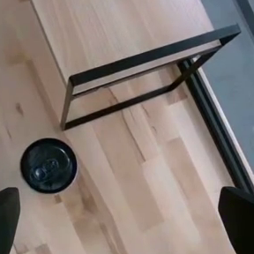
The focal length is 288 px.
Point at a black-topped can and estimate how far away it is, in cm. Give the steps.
Location: (49, 166)
Edge pixels: (20, 166), (77, 166)
Apparent span = 77 − 20 = 57 px
Physical span ≈ 5.4 cm
Depth = focal length × physical span / apparent span = 288 × 5.4 / 57 = 27.3 cm
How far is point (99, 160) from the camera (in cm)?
44.4
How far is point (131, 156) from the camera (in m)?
0.45
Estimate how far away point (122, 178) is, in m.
0.45
